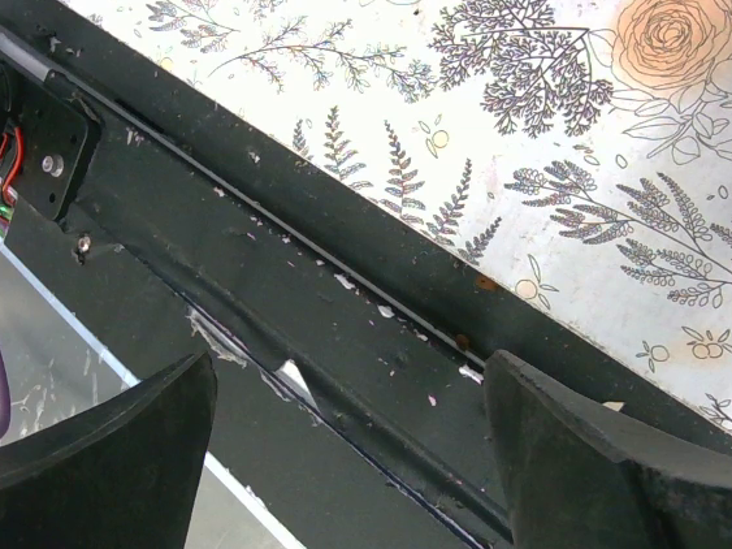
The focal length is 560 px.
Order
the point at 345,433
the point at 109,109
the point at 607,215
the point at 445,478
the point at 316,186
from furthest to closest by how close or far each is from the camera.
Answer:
the point at 109,109 > the point at 316,186 > the point at 345,433 > the point at 445,478 > the point at 607,215

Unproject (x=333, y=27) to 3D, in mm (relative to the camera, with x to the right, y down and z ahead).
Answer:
(-16, -116, 267)

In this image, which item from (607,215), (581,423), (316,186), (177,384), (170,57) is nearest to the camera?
(581,423)

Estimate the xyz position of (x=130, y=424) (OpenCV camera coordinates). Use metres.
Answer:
(-0.040, 0.026, 0.093)

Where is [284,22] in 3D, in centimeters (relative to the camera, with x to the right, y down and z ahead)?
(-4.1, -12.4, 28.1)

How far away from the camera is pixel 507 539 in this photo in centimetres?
22.2

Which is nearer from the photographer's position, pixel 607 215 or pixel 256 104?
pixel 607 215

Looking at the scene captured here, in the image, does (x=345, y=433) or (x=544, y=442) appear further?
(x=345, y=433)

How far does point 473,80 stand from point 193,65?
0.16 m

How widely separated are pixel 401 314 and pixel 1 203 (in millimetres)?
312

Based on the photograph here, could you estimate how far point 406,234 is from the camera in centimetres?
25.3

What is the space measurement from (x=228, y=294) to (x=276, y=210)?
0.05m

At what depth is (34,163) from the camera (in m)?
0.36

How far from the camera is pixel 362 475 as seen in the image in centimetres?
25.0

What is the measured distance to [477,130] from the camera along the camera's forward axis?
234 millimetres

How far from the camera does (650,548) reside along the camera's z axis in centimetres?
6.7

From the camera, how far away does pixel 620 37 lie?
0.21 metres

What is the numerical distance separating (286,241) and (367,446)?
105 mm

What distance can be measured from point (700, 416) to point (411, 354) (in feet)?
0.36

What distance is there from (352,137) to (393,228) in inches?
1.82

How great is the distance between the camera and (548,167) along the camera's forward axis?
0.725 ft

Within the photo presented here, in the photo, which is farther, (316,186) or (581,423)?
(316,186)

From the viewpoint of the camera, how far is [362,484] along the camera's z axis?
0.25 meters
